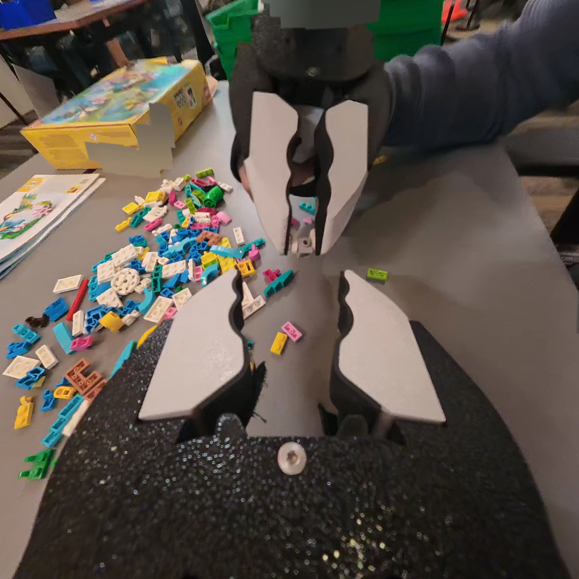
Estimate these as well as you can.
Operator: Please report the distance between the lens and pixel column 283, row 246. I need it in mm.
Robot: 137 mm.
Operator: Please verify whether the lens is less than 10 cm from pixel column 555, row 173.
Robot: No.
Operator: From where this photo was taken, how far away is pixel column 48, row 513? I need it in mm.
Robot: 45 mm.
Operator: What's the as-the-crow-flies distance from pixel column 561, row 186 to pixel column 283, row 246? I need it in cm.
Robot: 183.0 cm.
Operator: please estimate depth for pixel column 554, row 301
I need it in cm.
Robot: 18.3 cm.
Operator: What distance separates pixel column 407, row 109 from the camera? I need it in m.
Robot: 0.242 m.
